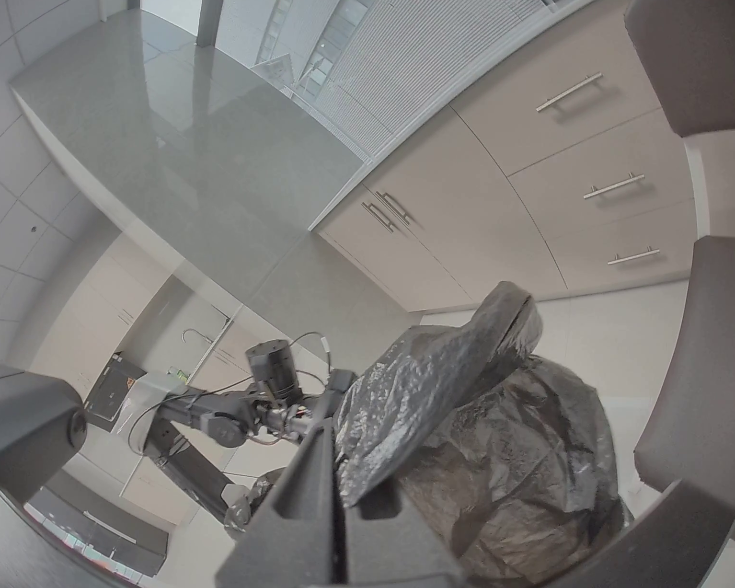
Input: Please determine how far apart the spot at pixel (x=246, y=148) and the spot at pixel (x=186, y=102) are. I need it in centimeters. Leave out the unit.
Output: 43.2
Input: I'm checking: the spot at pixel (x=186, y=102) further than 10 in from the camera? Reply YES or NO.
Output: YES
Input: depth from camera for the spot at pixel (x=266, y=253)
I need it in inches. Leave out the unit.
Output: 38.2
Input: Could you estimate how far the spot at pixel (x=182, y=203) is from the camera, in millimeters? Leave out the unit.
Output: 794
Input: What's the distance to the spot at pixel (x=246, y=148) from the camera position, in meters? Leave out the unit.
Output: 0.969
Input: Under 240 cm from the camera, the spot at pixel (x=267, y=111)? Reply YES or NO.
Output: YES
